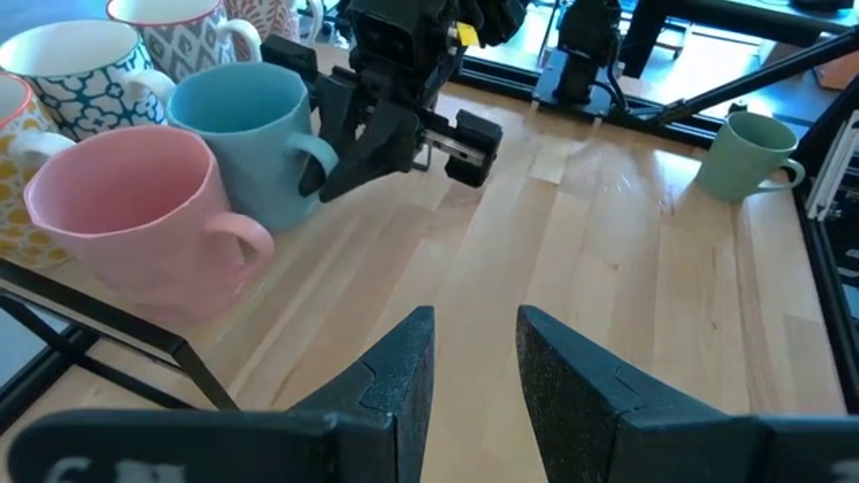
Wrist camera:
[request] If the two vertical halves of the frame changed places, would the blue-flowered mug at (x=82, y=61) be found to the left of the centre line?
[reply] no
[request] If I poke the blue-flowered mug at (x=82, y=61) on its right side, will it slide toward the centre of the photo?
[reply] no
